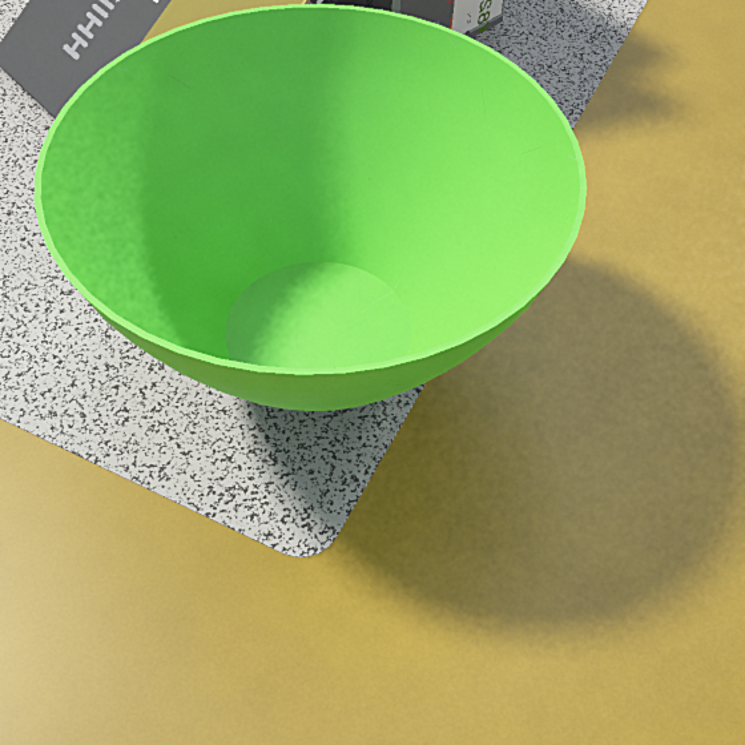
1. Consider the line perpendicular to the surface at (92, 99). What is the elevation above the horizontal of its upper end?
~16°
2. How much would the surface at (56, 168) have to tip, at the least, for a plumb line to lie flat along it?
~15°
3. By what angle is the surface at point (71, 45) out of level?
~36°
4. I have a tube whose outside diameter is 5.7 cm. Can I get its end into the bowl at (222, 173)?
yes
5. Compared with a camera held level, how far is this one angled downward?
~53°
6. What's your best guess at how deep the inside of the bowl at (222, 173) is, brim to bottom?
~6.3 cm
